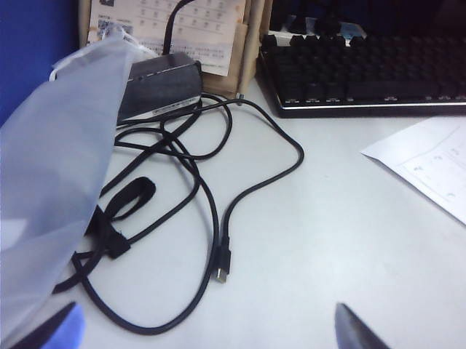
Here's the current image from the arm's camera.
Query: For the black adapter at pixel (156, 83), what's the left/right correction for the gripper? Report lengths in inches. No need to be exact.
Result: left: 3in
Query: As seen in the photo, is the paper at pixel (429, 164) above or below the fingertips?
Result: above
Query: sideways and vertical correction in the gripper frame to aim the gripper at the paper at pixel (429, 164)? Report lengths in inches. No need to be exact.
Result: right: 8in and down: 3in
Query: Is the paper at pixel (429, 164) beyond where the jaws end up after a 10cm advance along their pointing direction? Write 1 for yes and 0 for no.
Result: 1
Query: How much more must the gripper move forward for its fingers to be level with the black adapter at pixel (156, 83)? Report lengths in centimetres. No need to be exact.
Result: ~25cm
